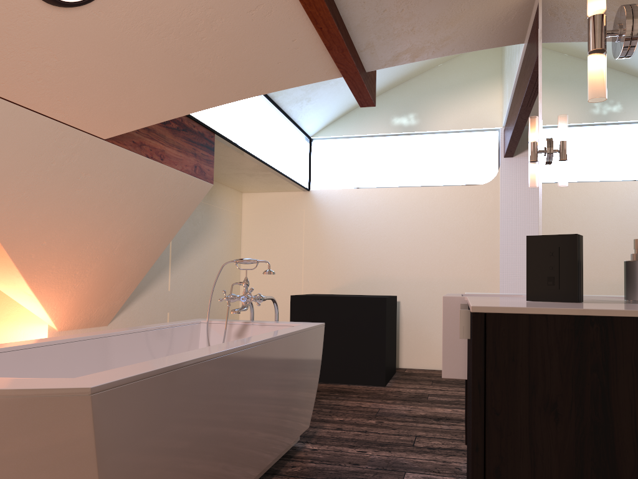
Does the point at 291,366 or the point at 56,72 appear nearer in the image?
the point at 56,72

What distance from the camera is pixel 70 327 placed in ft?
11.7

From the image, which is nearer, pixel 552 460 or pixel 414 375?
pixel 552 460

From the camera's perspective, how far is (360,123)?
6.10m

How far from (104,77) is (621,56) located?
6.11 ft

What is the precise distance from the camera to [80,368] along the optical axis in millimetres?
2200

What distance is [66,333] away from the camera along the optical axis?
356 cm

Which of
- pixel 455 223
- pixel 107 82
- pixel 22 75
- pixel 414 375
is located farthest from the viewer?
pixel 455 223

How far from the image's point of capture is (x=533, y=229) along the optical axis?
5.56m

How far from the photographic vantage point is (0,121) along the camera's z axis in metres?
2.12

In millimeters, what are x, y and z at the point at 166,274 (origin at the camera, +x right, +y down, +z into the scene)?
(-1312, 107, 4734)

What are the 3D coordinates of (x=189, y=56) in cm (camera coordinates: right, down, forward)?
(-56, -88, 238)

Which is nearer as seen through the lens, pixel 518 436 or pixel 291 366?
pixel 518 436

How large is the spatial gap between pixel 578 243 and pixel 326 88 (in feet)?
14.4

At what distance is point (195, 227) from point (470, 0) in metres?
3.24

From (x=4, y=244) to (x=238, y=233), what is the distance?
375cm

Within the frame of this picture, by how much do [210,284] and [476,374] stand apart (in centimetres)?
479

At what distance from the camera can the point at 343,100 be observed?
5.77m

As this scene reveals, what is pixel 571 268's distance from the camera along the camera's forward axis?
1289 mm

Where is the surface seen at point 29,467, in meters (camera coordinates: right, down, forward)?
(-0.63, 0.45, 1.20)

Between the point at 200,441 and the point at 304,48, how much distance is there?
1.92 meters

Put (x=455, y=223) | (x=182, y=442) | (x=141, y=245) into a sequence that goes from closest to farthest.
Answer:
1. (x=182, y=442)
2. (x=141, y=245)
3. (x=455, y=223)

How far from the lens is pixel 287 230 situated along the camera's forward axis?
6.21 meters
